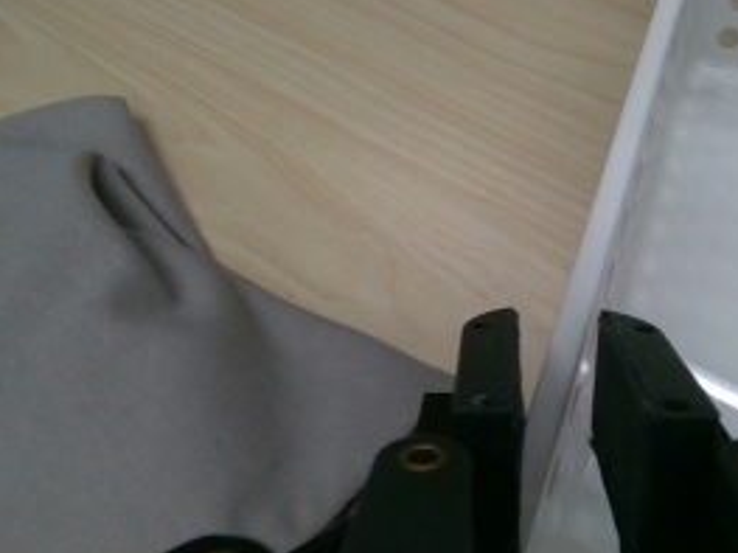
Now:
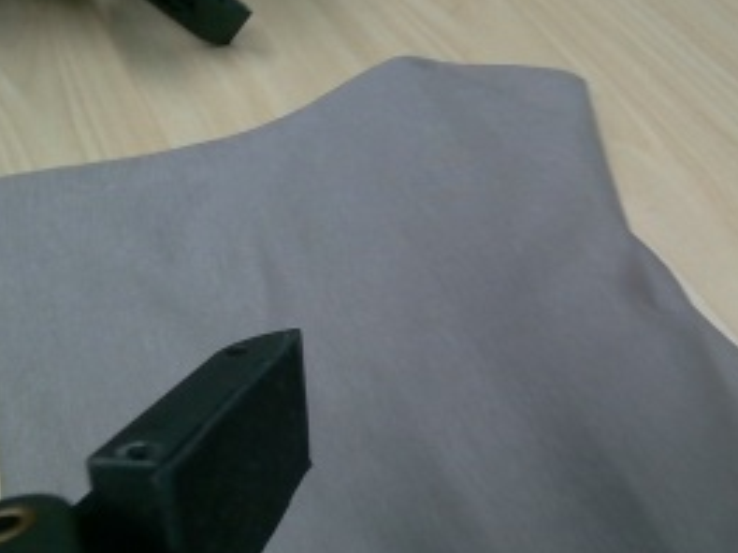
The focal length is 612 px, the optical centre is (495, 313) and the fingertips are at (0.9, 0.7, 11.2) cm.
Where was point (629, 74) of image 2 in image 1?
[181, 71]
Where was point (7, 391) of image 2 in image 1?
out of view
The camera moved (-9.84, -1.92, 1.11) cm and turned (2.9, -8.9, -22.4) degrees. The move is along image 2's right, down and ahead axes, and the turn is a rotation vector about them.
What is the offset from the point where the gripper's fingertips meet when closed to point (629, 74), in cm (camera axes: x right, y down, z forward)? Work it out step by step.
In image 1: (181, 71)
Lens distortion: small
Without the rotation = (181, 71) rotated by (-2.9, 8.9, 22.4) degrees = (395, 41)
Parallax in x = 395 - 629 = -234 px
Pixels from centre = 395 - 495 = -100 px
Depth = (focal length * move right - pixels from centre * move ahead) / parallax = (612 * (-9.84) - (-100) * 1.11) / (-234) = (-6022.08 - (-111)) / (-234) = -5911.08 / (-234) = 25.3 cm
Right of the camera = (x - centre x) * depth / focal length = (629 - 495) * 25.3 / 612 = 5.5 cm
Down from the camera = (y - centre y) * depth / focal length = (74 - 313) * 25.3 / 612 = -9.9 cm
Offset = (right, down, depth) - fingertips = (5.5, -9.9, 25.3) - (0.9, 0.7, 11.2) = (4.6, -10.6, 14.1) cm
Between the fingers? no
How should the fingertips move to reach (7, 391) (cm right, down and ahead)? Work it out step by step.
In image 1: out of view, so can't triangulate
Depth by eye ≈ 17.8 cm
Right of the camera ≈ -14.4 cm
Down from the camera ≈ 2.3 cm
Offset = (right, down, depth) - fingertips = (-14.4, 2.3, 17.8) - (0.9, 0.7, 11.2) = (-15.3, 1.6, 6.6) cm
Between the fingers? no
